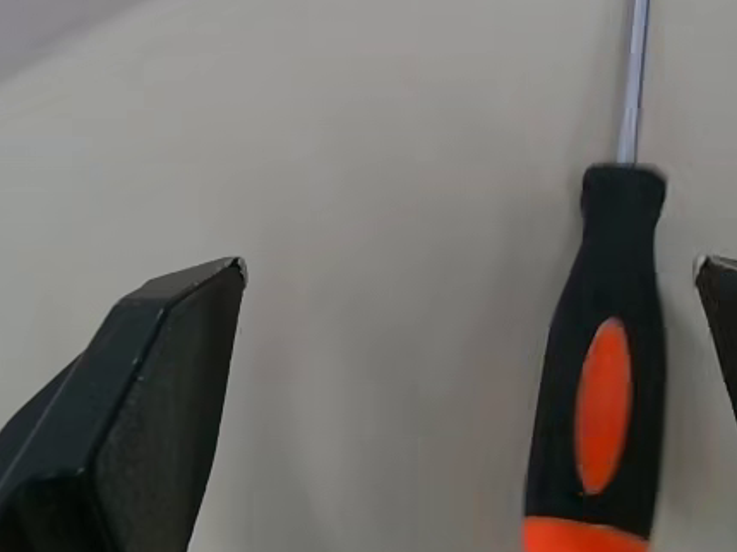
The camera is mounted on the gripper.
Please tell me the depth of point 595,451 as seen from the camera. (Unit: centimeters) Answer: Approximately 11.8 centimeters.
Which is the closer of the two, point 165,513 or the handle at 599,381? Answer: Pretty sure it's point 165,513.
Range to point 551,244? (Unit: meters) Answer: It's 0.150 meters away.
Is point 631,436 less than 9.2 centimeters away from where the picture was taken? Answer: no
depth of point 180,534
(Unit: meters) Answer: Close to 0.079 meters.
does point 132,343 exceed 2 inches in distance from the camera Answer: yes
